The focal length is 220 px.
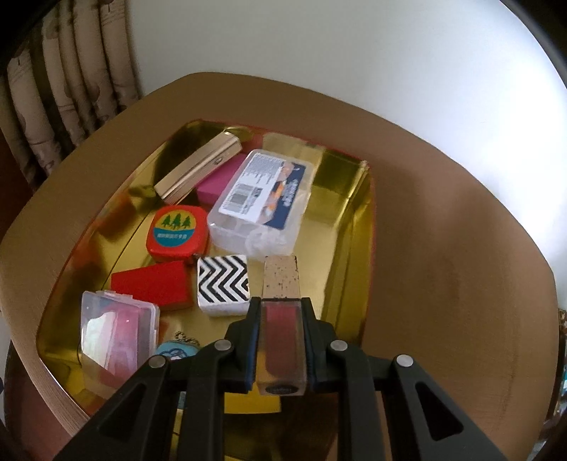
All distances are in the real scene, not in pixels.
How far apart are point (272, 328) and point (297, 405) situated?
0.080 metres

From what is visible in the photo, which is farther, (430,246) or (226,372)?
(430,246)

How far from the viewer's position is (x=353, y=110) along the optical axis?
0.329 m

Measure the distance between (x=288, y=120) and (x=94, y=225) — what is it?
0.906 feet

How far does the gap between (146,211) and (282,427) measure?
21.9cm

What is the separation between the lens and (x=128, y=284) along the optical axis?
13.9cm

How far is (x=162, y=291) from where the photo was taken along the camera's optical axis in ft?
0.467

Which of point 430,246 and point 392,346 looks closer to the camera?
point 392,346

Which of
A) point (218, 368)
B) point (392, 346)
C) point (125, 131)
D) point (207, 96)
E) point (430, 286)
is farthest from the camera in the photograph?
point (207, 96)

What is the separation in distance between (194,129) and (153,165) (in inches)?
2.40

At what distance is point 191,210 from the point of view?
176 millimetres

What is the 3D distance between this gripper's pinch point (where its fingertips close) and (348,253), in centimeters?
8.5

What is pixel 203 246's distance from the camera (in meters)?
0.169

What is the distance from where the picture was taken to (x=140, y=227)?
0.176 meters

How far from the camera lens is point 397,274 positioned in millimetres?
179

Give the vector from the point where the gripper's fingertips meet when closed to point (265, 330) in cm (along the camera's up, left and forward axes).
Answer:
(-0.2, 0.8, -3.6)

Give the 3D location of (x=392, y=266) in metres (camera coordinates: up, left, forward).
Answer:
(-0.020, -0.103, 0.182)

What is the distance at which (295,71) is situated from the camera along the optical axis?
1.047ft

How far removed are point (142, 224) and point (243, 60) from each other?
391 mm

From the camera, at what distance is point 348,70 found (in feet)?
0.924

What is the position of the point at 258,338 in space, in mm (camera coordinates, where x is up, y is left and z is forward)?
(-41, 10, 89)

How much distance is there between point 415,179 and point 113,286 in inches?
14.53

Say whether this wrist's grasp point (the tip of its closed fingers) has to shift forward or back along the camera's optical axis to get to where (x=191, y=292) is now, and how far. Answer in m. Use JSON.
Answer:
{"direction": "forward", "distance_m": 0.025}

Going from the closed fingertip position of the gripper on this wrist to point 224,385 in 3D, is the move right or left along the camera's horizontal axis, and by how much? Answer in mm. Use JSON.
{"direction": "left", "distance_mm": 22}

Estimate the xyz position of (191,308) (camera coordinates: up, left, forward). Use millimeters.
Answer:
(-48, 68, 149)

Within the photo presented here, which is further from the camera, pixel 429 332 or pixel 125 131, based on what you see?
pixel 125 131

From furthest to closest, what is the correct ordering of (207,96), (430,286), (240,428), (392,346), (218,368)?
1. (207,96)
2. (430,286)
3. (392,346)
4. (240,428)
5. (218,368)
